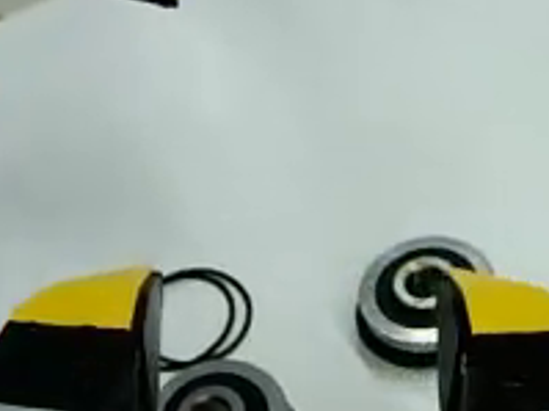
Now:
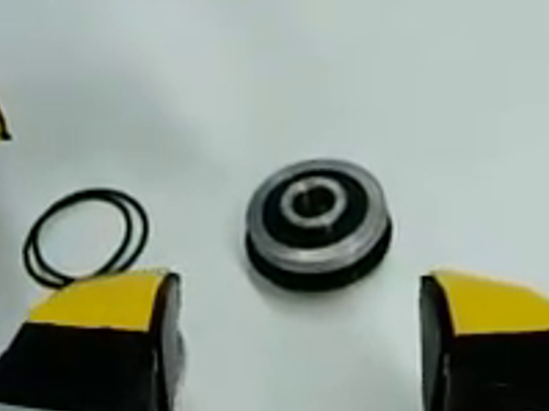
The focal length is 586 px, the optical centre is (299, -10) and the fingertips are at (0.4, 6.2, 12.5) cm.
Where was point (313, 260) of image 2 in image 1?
[426, 341]
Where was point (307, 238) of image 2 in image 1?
[419, 317]
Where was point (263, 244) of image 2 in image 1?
[375, 321]
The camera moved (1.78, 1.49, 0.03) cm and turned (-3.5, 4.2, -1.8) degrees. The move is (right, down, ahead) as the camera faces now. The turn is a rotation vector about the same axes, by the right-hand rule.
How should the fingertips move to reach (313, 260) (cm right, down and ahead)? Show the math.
Same point in image 1: (426, 341)
Lens distortion: too large to triangulate
Estimated depth ~ 14.7 cm
Right of the camera ~ 0.4 cm
Down from the camera ~ 7.3 cm
From the fingertips = (right, down, depth) - fingertips = (0.4, 7.3, 14.7) - (0.4, 6.2, 12.5) = (0.0, 1.1, 2.2) cm
Between the fingers? no
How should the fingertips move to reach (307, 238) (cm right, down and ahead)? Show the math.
Same point in image 1: (419, 317)
Lens distortion: too large to triangulate
Estimated depth ~ 15.3 cm
Right of the camera ~ 0.2 cm
Down from the camera ~ 6.9 cm
From the fingertips = (right, down, depth) - fingertips = (0.2, 6.9, 15.3) - (0.4, 6.2, 12.5) = (-0.2, 0.7, 2.8) cm
Between the fingers? no
